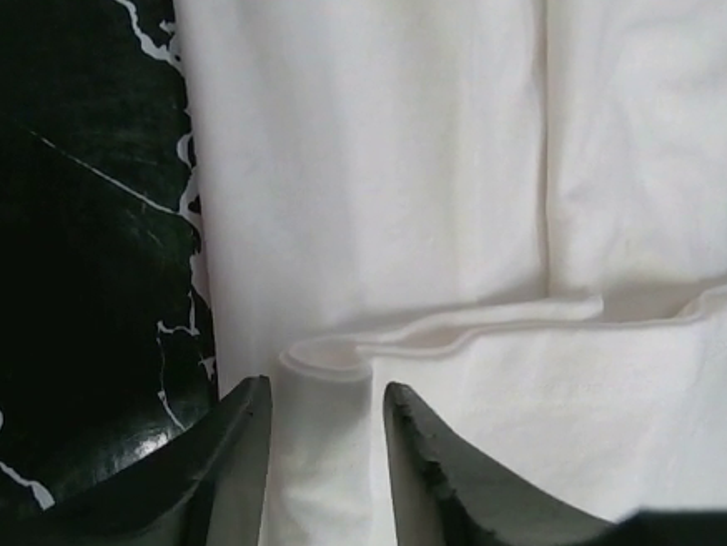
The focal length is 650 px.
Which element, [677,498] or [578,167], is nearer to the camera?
[578,167]

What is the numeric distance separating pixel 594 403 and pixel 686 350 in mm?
39

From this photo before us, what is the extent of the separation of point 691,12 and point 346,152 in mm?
141

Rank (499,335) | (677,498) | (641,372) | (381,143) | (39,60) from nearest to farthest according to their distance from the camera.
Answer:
1. (39,60)
2. (381,143)
3. (499,335)
4. (641,372)
5. (677,498)

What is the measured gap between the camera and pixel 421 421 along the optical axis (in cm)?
11.5

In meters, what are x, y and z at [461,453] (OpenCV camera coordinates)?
(0.015, 0.028, 0.099)

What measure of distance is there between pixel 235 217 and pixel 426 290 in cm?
5.9

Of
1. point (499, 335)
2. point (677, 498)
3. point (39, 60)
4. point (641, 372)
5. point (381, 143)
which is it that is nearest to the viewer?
point (39, 60)

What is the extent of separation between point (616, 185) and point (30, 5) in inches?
6.74

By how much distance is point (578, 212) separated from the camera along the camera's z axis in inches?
8.01

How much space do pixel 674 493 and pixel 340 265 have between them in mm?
180

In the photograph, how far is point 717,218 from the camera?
24.9cm

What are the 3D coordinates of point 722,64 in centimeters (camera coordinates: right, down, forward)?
(12.6, -7.3, 23.7)

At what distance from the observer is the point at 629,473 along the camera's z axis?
22.4 centimetres

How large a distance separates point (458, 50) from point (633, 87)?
0.07 m

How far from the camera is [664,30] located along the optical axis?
8.57 inches

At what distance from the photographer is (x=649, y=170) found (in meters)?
0.22

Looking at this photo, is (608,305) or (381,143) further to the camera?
(608,305)

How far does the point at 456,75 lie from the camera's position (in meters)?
0.17

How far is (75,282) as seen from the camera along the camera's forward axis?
135mm

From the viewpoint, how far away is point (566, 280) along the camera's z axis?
20.5 cm

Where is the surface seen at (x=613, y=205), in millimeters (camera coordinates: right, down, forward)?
(80, -21, 213)

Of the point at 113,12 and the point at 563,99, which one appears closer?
the point at 113,12
